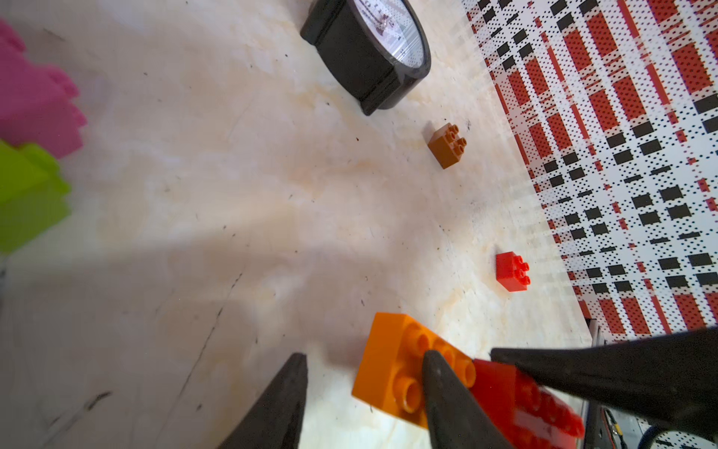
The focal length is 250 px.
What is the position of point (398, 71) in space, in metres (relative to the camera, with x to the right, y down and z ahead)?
(0.027, -0.105, 0.187)

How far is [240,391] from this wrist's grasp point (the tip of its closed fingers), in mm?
57

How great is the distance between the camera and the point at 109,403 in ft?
0.28

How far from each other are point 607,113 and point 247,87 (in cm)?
60.4

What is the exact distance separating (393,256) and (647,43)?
572mm

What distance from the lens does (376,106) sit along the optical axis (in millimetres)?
209

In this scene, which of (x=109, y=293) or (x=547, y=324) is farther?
(x=547, y=324)

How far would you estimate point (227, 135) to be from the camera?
134 mm

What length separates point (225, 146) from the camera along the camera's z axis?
0.13 meters

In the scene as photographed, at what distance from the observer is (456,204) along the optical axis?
27.4 cm

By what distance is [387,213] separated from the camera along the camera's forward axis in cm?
19.9

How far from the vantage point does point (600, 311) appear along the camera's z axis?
0.52 m

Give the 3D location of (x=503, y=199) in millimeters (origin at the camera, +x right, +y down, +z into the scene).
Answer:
(203, -30, 364)

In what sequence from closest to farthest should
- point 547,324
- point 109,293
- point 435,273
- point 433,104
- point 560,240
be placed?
point 109,293
point 435,273
point 433,104
point 547,324
point 560,240

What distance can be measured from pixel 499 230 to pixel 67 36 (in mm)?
383

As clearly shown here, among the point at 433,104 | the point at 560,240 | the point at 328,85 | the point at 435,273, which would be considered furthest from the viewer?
the point at 560,240

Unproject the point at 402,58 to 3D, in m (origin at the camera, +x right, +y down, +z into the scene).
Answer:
(0.034, -0.132, 0.218)

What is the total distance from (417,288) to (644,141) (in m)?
0.53

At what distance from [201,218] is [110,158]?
0.04 meters

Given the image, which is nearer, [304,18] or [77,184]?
[77,184]

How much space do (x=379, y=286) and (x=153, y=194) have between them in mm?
132

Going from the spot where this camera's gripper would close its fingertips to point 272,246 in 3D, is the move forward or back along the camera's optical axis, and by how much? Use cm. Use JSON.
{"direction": "forward", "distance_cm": 3.8}

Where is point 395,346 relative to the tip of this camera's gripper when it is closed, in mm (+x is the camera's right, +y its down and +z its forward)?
(13, -5, 3)

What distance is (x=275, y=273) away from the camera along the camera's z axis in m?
0.13

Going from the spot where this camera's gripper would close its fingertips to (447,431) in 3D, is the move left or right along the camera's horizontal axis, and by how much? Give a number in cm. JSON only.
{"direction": "right", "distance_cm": 2.3}

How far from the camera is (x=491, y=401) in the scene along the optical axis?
10.5 cm

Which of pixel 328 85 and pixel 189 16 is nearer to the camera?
pixel 189 16
